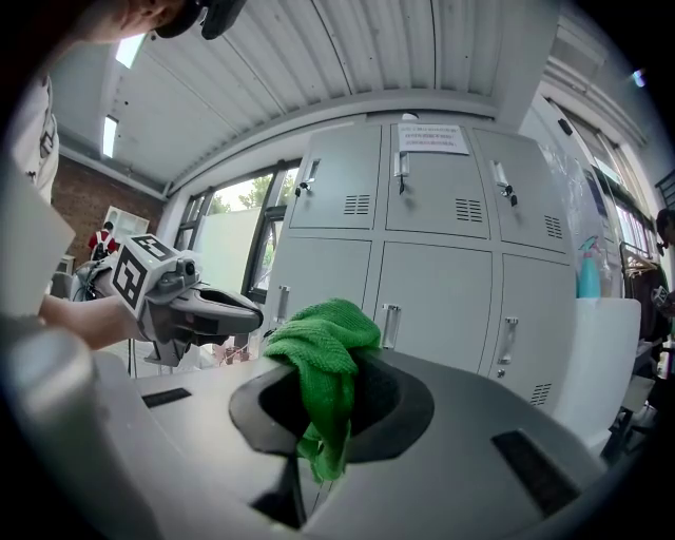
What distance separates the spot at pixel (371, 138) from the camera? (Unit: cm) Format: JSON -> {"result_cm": 44.4}
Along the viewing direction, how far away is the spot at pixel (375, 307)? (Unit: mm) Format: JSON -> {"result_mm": 357}
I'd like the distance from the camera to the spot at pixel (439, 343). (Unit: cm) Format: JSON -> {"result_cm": 29.6}
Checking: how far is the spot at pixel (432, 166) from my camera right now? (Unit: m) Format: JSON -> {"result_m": 0.365}
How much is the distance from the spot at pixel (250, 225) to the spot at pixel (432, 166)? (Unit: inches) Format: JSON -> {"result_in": 71.3}
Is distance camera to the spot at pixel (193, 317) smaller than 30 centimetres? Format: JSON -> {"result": true}
